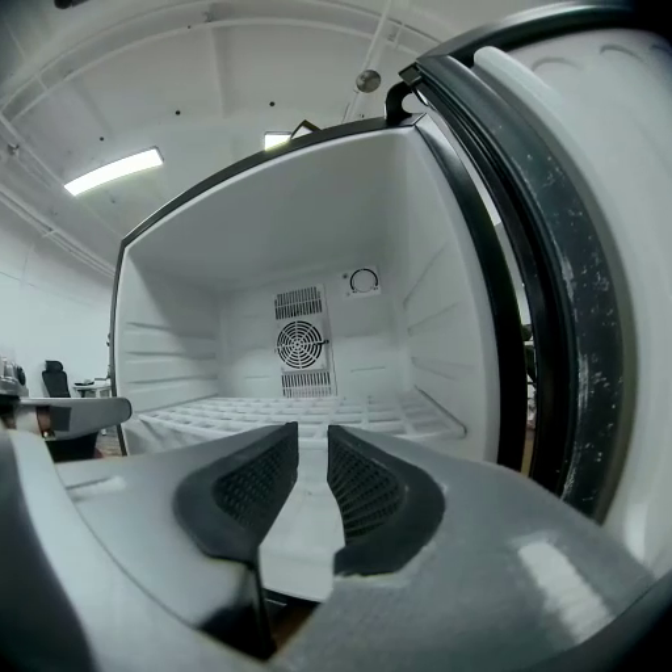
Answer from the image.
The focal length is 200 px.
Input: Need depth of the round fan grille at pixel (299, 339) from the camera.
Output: Approximately 340 millimetres.
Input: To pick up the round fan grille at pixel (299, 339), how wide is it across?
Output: Approximately 77 millimetres.
